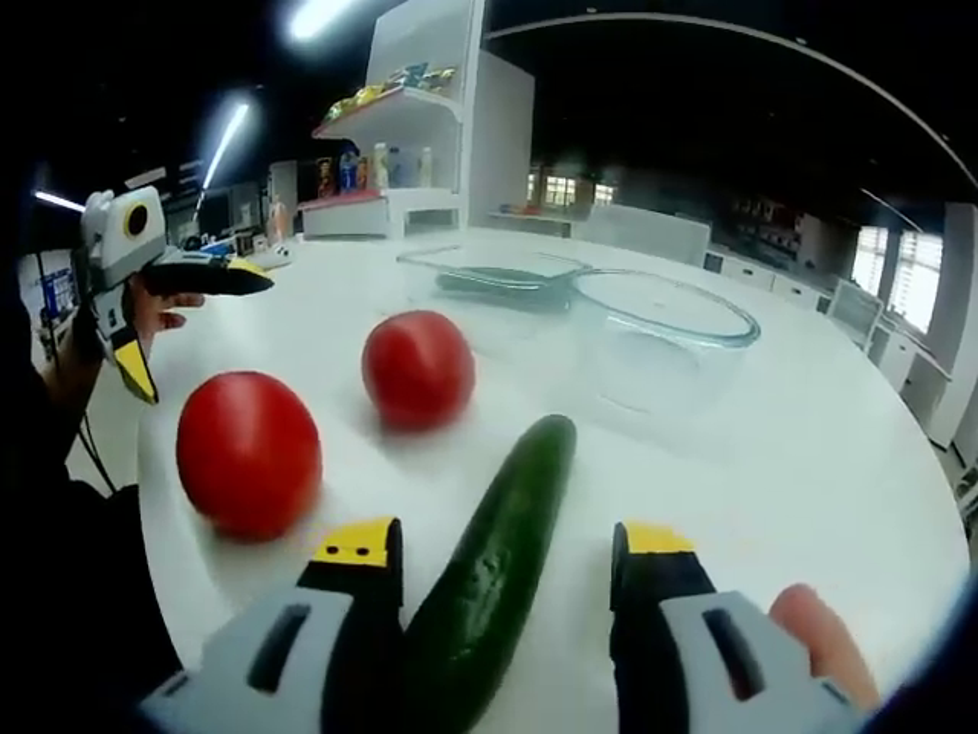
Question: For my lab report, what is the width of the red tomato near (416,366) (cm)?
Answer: 6.0 centimetres

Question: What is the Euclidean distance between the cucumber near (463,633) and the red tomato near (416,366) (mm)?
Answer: It comes to 123 millimetres.

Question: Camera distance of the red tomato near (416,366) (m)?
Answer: Estimated at 0.158 metres.

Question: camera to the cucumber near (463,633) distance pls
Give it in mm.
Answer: Close to 63 millimetres.

